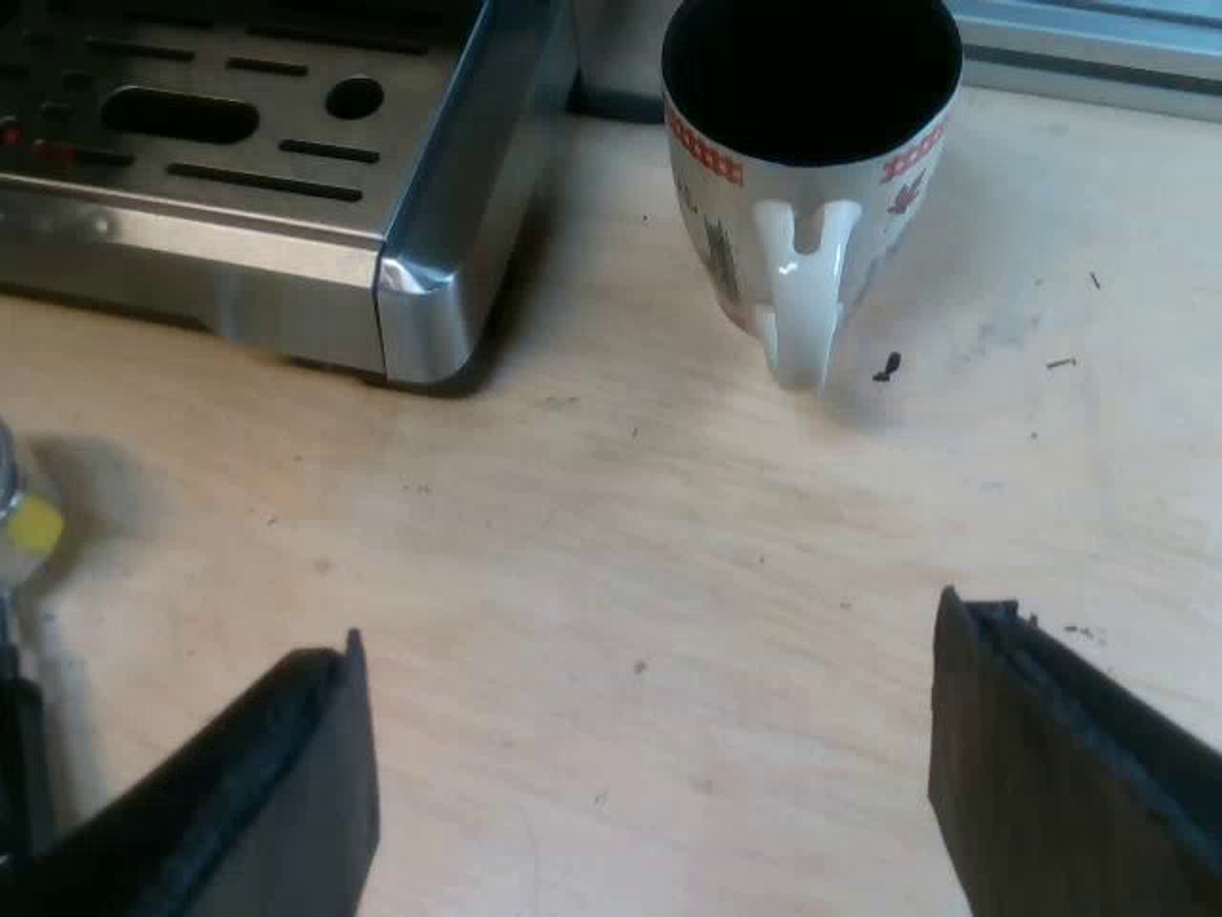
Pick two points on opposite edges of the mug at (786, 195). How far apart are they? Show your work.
Actual size ≈ 7.1 cm
Opposite edges: (676, 195), (927, 195)
Apparent size = 927 - 676 = 251 px
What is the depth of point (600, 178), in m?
0.434
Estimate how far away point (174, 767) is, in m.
0.084
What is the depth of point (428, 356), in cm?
36.8
